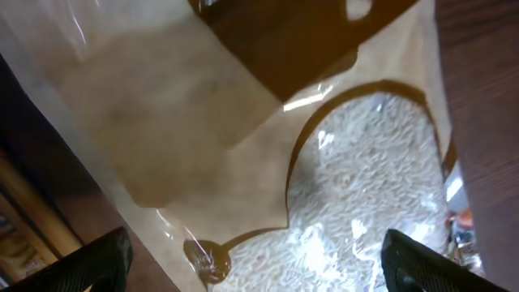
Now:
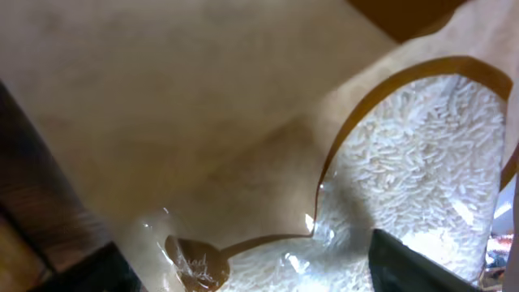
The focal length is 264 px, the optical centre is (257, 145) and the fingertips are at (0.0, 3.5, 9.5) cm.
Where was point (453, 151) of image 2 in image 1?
[393, 150]
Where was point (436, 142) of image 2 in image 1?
[378, 145]
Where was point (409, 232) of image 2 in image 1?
[371, 218]
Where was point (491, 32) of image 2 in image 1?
[396, 60]
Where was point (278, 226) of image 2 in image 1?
[260, 221]
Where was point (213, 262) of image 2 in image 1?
[217, 255]
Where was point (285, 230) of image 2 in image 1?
[266, 225]
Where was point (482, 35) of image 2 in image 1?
[386, 65]
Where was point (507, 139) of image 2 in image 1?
[439, 134]
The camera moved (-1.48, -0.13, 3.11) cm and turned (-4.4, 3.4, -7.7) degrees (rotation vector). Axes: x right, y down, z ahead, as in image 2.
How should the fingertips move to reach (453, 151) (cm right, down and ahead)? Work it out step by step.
In image 1: (393, 150)
Lens distortion: small
Without the rotation = (393, 150) rotated by (4.4, -3.4, 7.7) degrees = (373, 147)
Shift in x = 373 − 453 = -80 px
Pixels from centre = 373 − 257 = 116 px
Depth = (focal length × move right − pixels from centre × move ahead) ÷ shift = (264 × (-1.48) − 116 × 3.11) ÷ (-80) = (-390.72 − 360.76) ÷ (-80) = -751.48 ÷ (-80) = 9.4 cm
Right of the camera = (x − centre x) × depth ÷ focal length = (453 − 257) × 9.4 ÷ 264 = 7.0 cm
Down from the camera = (y − centre y) × depth ÷ focal length = (151 − 145) × 9.4 ÷ 264 = 0.2 cm
From the fingertips = (right, down, depth) − fingertips = (7.0, 0.2, 9.4) − (0.0, 3.5, 9.5) = (7.0, -3.3, -0.1) cm
Would the fingertips close on that exact spot? no
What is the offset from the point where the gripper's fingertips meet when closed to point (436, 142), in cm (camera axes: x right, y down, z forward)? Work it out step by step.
In image 1: (378, 145)
Lens distortion: small
Without the rotation = (378, 145) rotated by (4.4, -3.4, 7.7) degrees = (360, 140)
Shift in x = 360 − 436 = -76 px
Pixels from centre = 360 − 257 = 103 px
Depth = (focal length × move right − pixels from centre × move ahead) ÷ shift = (264 × (-1.48) − 103 × 3.11) ÷ (-76) = (-390.72 − 320.33) ÷ (-76) = -711.05 ÷ (-76) = 9.4 cm
Right of the camera = (x − centre x) × depth ÷ focal length = (436 − 257) × 9.4 ÷ 264 = 6.4 cm
Down from the camera = (y − centre y) × depth ÷ focal length = (142 − 145) × 9.4 ÷ 264 = -0.1 cm
From the fingertips = (right, down, depth) − fingertips = (6.4, -0.1, 9.4) − (0.0, 3.5, 9.5) = (6.4, -3.6, -0.1) cm
Would the fingertips close on that exact spot? no
